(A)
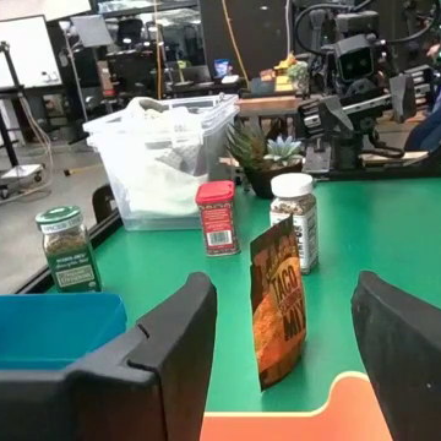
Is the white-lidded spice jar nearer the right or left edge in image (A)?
Right
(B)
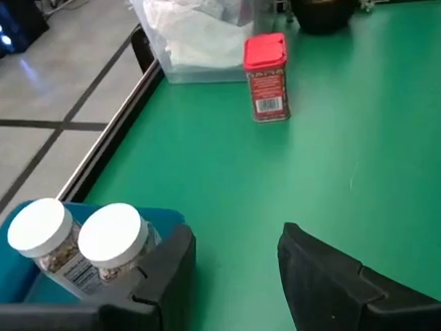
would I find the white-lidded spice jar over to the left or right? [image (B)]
Left
